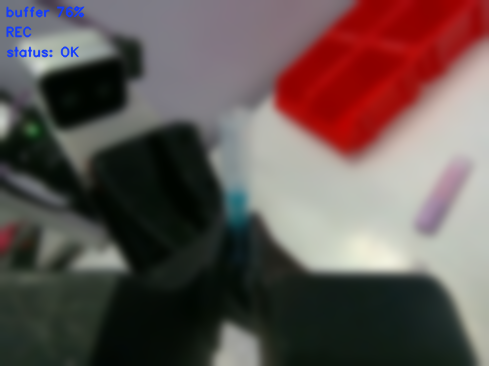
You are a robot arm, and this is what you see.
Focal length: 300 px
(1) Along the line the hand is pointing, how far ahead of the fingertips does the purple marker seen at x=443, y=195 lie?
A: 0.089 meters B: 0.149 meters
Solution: B: 0.149 meters
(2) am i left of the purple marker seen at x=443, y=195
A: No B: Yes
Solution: B: Yes
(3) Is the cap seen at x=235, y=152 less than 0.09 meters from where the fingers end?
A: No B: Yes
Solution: B: Yes
